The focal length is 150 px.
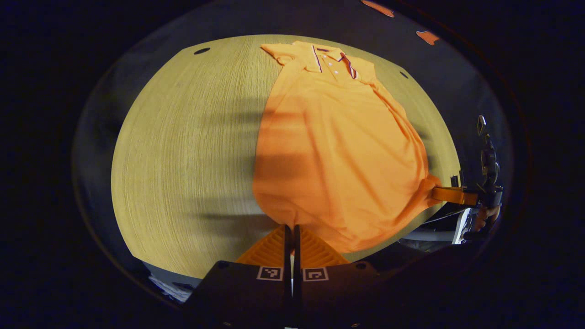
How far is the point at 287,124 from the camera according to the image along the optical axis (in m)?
0.211

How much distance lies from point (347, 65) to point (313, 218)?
43.0 cm

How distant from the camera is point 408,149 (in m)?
0.232

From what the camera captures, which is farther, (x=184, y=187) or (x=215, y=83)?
(x=215, y=83)

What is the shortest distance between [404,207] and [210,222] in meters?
0.311

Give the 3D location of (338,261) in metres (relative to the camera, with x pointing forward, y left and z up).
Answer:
(0.079, -0.032, -0.075)

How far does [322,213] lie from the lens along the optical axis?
0.574ft

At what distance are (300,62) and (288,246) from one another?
37.5 cm

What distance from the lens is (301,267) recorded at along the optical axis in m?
0.075

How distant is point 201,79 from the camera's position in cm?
21.2

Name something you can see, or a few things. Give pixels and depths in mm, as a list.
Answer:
- orange shirt (338, 151): 207 mm
- bench (183, 151): 172 mm

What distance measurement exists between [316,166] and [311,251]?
0.125m

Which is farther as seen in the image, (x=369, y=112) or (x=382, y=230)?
(x=369, y=112)

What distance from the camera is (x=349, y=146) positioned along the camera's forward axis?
212mm

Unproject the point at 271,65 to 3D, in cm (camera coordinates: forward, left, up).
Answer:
(24.8, 4.8, 26.0)

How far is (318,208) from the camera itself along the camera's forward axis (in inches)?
6.95

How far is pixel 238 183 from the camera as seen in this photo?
6.99 inches
